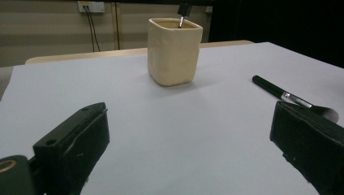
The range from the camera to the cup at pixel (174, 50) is 294 millimetres.
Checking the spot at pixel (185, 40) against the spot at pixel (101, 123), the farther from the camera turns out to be the spot at pixel (185, 40).
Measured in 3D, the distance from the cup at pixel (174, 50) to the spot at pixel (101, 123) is 233 millimetres.
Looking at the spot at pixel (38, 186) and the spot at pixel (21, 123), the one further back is the spot at pixel (21, 123).
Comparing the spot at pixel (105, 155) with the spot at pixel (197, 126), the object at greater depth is the spot at pixel (197, 126).
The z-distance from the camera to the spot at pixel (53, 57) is 458 millimetres.
